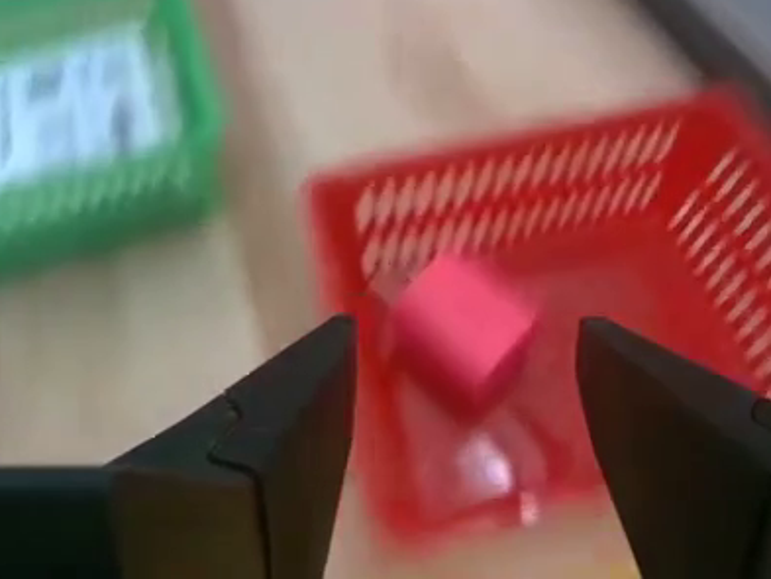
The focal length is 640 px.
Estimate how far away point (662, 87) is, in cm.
30.1
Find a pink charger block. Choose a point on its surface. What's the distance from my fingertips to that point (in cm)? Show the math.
Where the fingertips would meet: pixel (470, 339), depth ≈ 10.9 cm
Pink charger block: pixel (460, 316), depth ≈ 20.0 cm
Ahead = object depth - fingertip depth = 20.0 - 10.9 = 9.1 cm
Right of the fingertips ≈ 0.6 cm
Down from the fingertips ≈ 0.9 cm
Total distance = sqrt(ahead^2 + right^2 + down^2) = sqrt(9.1^2 + 0.6^2 + 0.9^2) = 9.2 cm
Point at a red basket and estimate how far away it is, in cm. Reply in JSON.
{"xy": [648, 216], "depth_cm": 25.0}
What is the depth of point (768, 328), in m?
0.218
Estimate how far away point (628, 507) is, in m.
0.087
